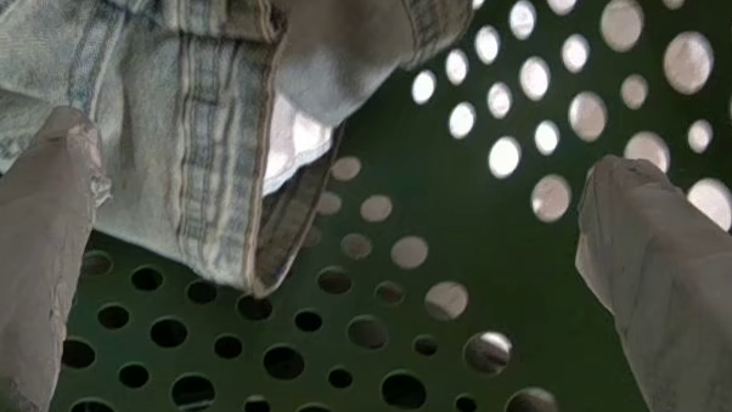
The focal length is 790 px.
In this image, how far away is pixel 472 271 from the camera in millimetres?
324

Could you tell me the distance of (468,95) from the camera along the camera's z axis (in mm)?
328

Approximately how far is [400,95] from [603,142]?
0.10 m

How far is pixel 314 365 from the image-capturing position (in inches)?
11.82

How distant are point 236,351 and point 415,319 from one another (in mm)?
72

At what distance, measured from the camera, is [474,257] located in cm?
32.6

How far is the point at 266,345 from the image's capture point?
0.30 m

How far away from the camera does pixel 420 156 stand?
348 millimetres

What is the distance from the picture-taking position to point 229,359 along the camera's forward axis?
302 mm

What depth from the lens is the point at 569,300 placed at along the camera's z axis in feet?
1.00

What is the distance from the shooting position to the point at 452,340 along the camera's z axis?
1.016 ft

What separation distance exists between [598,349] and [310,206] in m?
0.13

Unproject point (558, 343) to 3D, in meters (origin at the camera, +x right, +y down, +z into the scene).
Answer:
(0.070, 0.050, 0.301)

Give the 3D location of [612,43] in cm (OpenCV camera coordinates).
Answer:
(7.9, -5.4, 27.0)

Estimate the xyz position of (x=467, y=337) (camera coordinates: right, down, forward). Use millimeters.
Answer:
(38, 50, 310)
